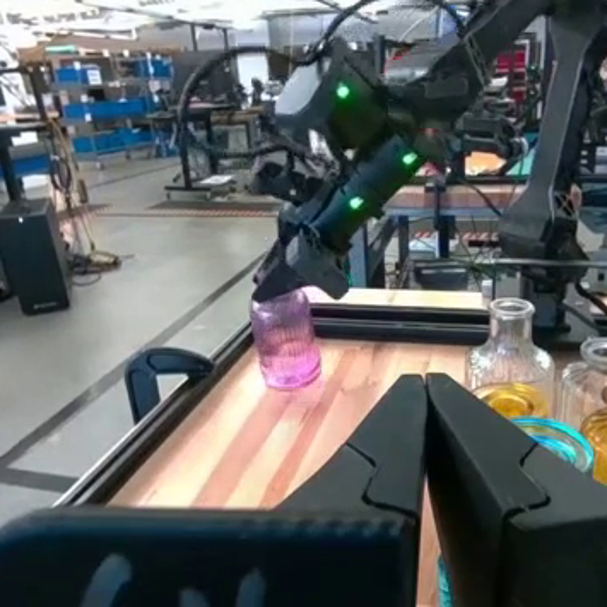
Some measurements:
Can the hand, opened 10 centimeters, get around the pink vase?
Yes
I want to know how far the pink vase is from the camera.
Depth: 55.5 centimeters.
